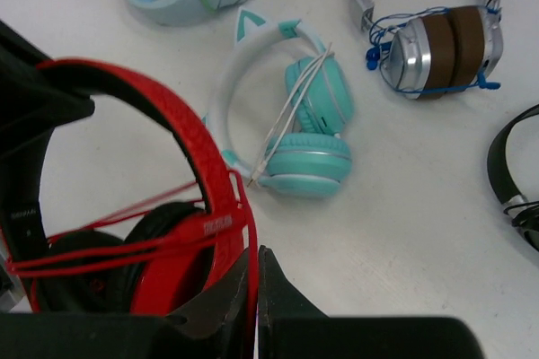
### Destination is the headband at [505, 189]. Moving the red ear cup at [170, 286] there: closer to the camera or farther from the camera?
farther

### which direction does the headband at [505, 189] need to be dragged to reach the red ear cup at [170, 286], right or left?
left

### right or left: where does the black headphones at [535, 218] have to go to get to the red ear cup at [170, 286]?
left

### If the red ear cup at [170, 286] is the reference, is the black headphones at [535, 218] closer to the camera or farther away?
farther

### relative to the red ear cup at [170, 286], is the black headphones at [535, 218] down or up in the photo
up

